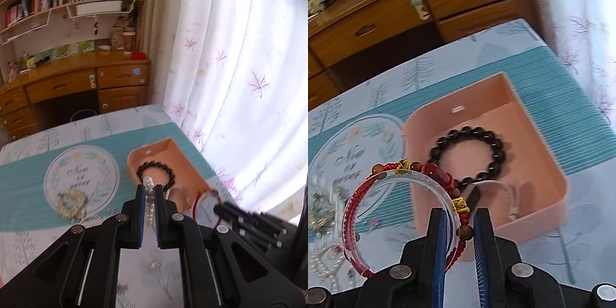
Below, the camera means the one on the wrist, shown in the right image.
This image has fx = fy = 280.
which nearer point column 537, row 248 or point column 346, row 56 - point column 537, row 248
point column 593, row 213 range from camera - 22.6 centimetres
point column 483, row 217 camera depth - 11.4 centimetres
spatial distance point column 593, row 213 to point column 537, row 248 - 6.0 centimetres
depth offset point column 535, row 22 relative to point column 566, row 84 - 57.4 centimetres
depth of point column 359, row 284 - 26.1 centimetres
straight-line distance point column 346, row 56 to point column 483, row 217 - 106.6 centimetres
